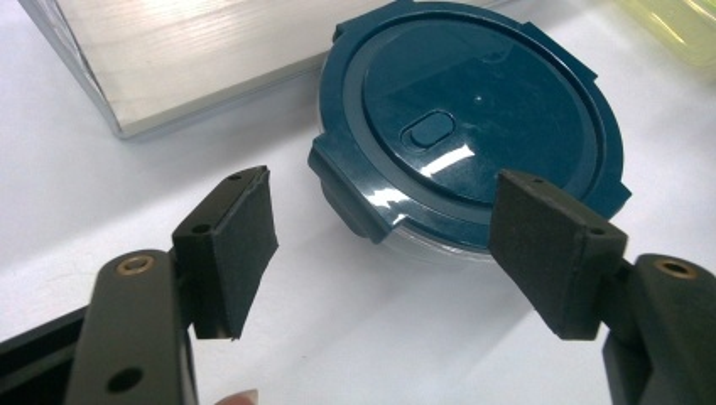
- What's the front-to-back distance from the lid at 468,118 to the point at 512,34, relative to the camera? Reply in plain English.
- The point at 512,34 sits 0.033 m further back.
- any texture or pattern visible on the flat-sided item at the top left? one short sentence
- It has a pale, wood-grain-like pattern of fine streaks.
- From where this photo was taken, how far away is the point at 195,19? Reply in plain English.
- I'd say 0.246 m.
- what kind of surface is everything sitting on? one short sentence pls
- Everything is on a plain, smooth white surface.
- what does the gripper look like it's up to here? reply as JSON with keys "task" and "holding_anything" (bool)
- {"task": "approaching a round container with a blue lid, possibly to grasp it", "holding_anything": false}
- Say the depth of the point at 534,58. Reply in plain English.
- I'd estimate 0.192 m.
